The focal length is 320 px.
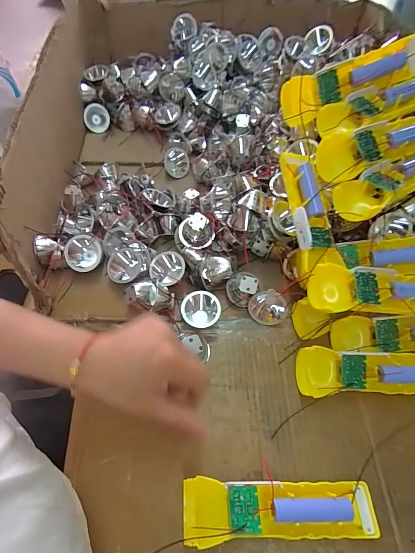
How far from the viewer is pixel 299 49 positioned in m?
0.557

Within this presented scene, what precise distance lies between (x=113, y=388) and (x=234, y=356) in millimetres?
163

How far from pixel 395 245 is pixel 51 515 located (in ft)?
1.329

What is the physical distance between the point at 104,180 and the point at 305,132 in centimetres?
27.0

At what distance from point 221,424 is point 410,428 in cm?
18.1

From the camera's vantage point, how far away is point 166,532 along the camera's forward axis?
0.250 m

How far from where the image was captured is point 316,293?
1.109 ft

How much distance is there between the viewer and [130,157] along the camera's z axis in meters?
0.561

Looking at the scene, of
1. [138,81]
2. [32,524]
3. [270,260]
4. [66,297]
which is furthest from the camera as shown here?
[138,81]

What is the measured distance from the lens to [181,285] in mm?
392

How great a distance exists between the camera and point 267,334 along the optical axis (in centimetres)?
37.7

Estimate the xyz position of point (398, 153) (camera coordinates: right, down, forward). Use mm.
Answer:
(203, -125, 385)

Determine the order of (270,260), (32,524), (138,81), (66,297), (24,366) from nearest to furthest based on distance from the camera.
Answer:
(32,524) < (24,366) < (66,297) < (270,260) < (138,81)

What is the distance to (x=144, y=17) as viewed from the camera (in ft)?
1.938

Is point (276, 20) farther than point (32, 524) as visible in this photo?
Yes

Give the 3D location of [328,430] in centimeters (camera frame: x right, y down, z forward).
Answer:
(11.9, 15.6, 30.8)

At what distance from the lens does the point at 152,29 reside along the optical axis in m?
0.605

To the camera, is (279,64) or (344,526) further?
(279,64)

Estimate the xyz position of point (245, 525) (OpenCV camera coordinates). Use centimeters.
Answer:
(3.1, 20.5, 23.8)

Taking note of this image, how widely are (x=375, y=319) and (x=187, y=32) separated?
0.552 metres

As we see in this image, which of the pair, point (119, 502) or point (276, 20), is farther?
point (276, 20)

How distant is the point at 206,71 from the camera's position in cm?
57.4

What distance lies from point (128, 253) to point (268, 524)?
0.313 meters
